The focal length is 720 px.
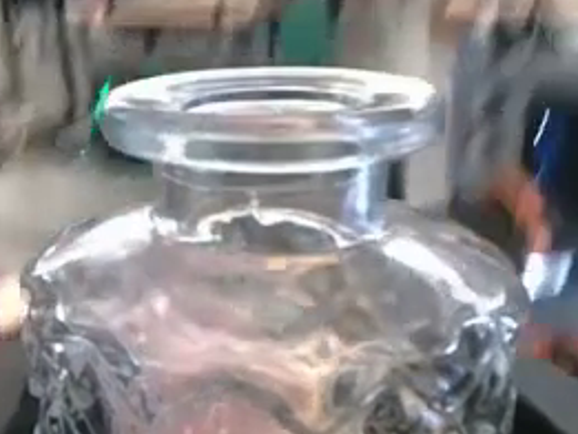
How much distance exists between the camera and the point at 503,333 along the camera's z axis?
0.085 meters

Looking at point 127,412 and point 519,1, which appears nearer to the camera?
point 127,412

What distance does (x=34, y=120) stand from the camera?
13.553ft

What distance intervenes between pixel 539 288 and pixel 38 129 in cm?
325.4

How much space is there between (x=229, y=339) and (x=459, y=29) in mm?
3494

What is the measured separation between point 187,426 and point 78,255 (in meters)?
0.024

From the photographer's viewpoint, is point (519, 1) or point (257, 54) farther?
point (257, 54)

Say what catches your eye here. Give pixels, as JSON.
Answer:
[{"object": "clear vase", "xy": [262, 377]}]

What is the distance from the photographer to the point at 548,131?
9.877 ft

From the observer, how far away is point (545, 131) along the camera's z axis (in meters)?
3.013

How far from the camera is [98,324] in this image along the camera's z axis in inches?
2.97

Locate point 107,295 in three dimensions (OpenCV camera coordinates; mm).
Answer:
(-20, 9, 78)

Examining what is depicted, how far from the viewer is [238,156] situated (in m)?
0.077

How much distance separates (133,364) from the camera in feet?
0.237

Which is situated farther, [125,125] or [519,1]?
[519,1]

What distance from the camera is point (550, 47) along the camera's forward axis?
3332 mm

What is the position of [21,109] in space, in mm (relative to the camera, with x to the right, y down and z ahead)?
(-1656, -666, 4277)

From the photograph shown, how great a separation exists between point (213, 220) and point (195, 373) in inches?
0.70
